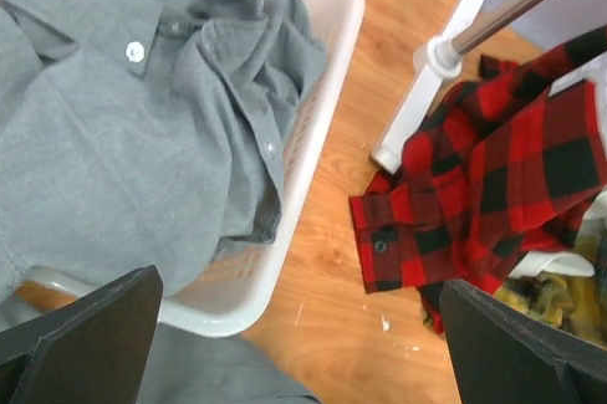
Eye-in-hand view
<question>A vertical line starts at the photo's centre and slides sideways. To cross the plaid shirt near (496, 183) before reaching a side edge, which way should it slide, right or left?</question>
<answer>Right.</answer>
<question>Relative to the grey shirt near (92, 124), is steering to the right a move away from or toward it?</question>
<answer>Away from.</answer>
